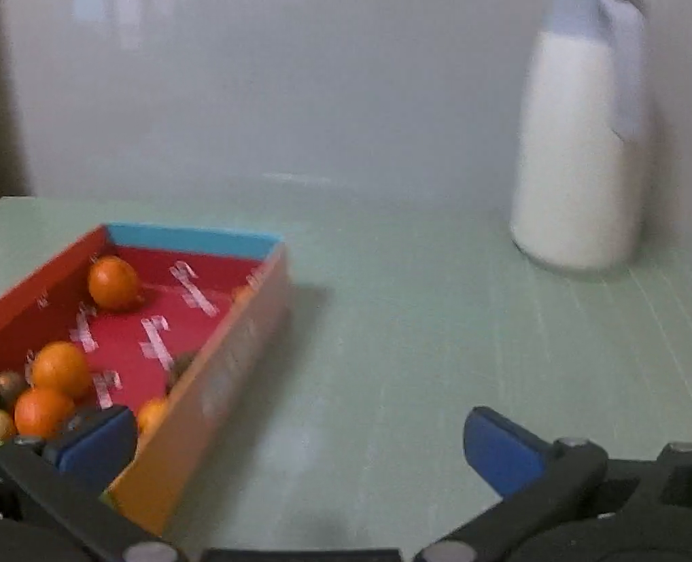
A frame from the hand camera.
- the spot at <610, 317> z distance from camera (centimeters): 36.3
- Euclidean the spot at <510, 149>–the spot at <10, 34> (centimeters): 69.3
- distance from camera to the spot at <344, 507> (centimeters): 22.3
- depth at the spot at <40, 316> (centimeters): 31.0
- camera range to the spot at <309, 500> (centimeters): 22.7
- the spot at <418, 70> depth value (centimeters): 48.1
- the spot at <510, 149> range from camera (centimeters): 49.6
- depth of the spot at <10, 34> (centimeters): 55.1
